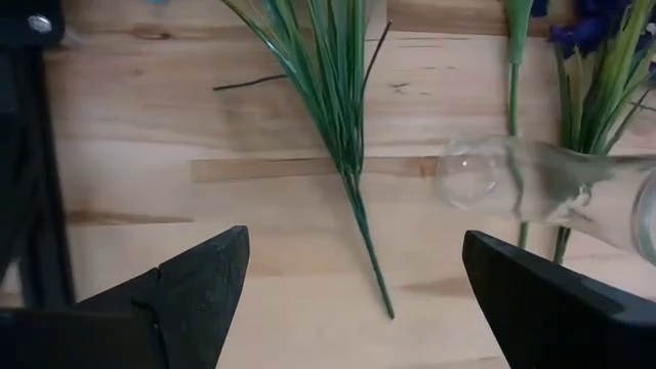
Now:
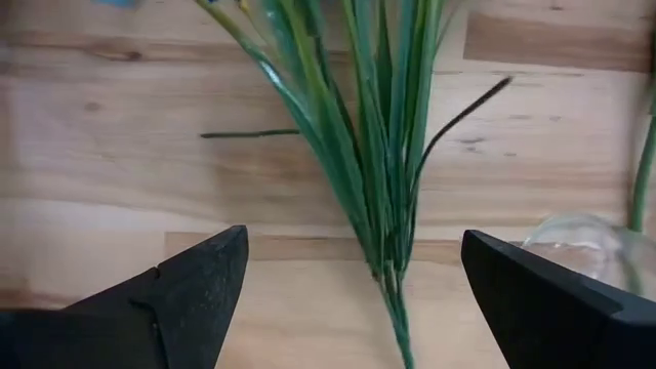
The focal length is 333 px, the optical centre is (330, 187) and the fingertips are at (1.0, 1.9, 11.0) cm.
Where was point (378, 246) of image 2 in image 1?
[338, 156]
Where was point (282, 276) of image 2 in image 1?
[275, 189]
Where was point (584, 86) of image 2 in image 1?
[469, 46]
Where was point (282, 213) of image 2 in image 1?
[273, 142]
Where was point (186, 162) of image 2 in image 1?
[203, 108]
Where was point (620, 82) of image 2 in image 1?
[492, 43]
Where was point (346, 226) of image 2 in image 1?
[319, 149]
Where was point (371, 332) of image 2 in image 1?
[342, 229]
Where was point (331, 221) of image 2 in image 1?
[308, 146]
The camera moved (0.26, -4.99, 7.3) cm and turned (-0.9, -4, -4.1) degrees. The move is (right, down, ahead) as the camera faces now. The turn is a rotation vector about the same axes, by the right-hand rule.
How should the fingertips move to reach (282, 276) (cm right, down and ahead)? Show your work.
In image 1: (275, 189)
Lens distortion: small
Without the rotation = (275, 189) rotated by (0.9, 4, 4.1) degrees = (299, 181)
Disparity in y = 181 - 276 = -95 px
Pixels from centre = 181 - 187 = -6 px
Depth = (focal length · move down - pixels from centre · move ahead) / disparity = (333 · (-4.99) - (-6) · 7.3) / (-95) = (-1661.67 - (-43.8)) / (-95) = -1617.87 / (-95) = 17.0 cm
Right of the camera = (x - centre x) · depth / focal length = (282 - 330) · 17.0 / 333 = -2.5 cm
Down from the camera = (y - centre y) · depth / focal length = (276 - 187) · 17.0 / 333 = 4.5 cm
From the fingertips = (right, down, depth) - fingertips = (-2.5, 4.5, 17.0) - (1.0, 1.9, 11.0) = (-3.5, 2.6, 6.0) cm
Would closing now pinch that exact spot? no
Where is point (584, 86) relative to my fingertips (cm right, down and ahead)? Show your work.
In image 1: (469, 46)
Lens distortion: small
Without the rotation = (469, 46) rotated by (0.9, 4, 4.1) degrees = (509, 46)
Disparity in x = 509 - 584 = -75 px
Pixels from centre = 509 - 330 = 179 px
Depth = (focal length · move right - pixels from centre · move ahead) / disparity = (333 · 0.26 - 179 · 7.3) / (-75) = (86.58 - 1306.7) / (-75) = -1220.12 / (-75) = 16.3 cm
Right of the camera ≈ 12.6 cm
Down from the camera ≈ -5.0 cm
From the fingertips = (right, down, depth) - fingertips = (12.6, -5.0, 16.3) - (1.0, 1.9, 11.0) = (11.6, -6.9, 5.3) cm
Would closing now pinch that exact spot? no
